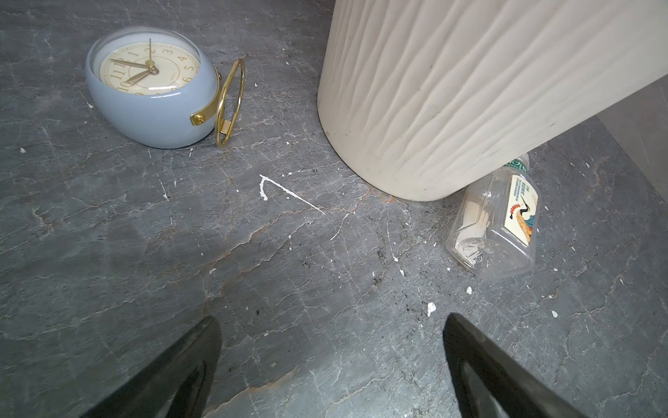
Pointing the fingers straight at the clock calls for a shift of 13 centimeters left and 8 centimeters up.
